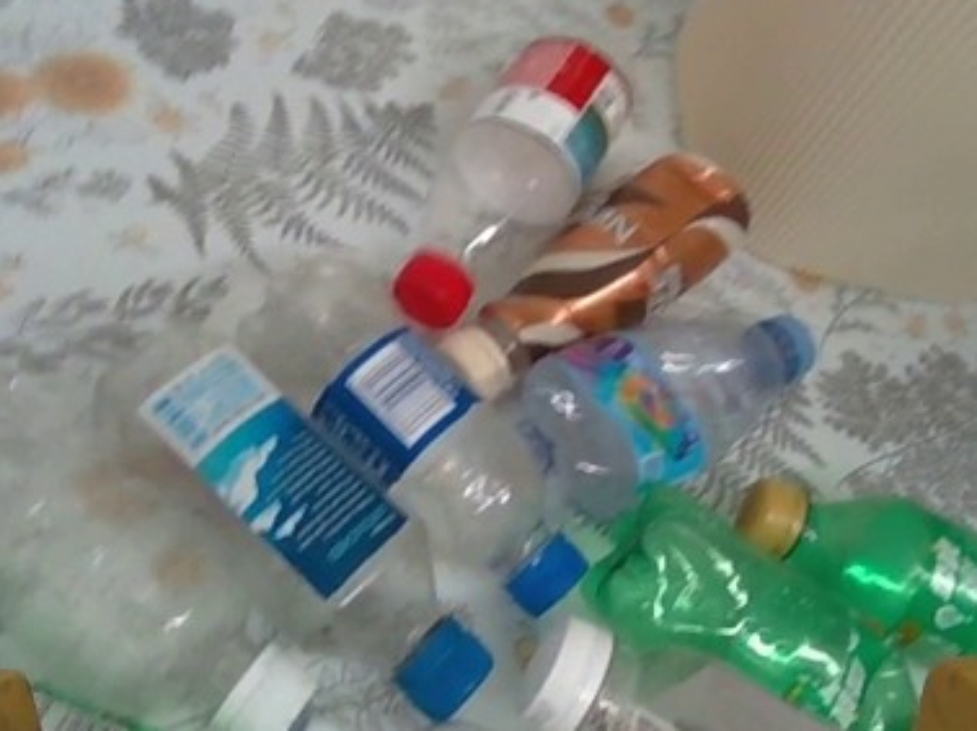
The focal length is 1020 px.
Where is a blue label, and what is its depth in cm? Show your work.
Position in the image: (288, 481)
Endpoints: (179, 375), (365, 561)
Apparent size = √((365 − 179)² + (561 − 375)²) = 263 px
Actual size ≈ 8.9 cm
Depth = focal length × actual size / apparent size = 1020 × 8.9 / 263 = 34.5 cm
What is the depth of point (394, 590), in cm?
33.2
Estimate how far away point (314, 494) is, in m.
0.33
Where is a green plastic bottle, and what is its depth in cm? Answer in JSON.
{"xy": [683, 585], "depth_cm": 35.8}
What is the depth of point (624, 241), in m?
0.44
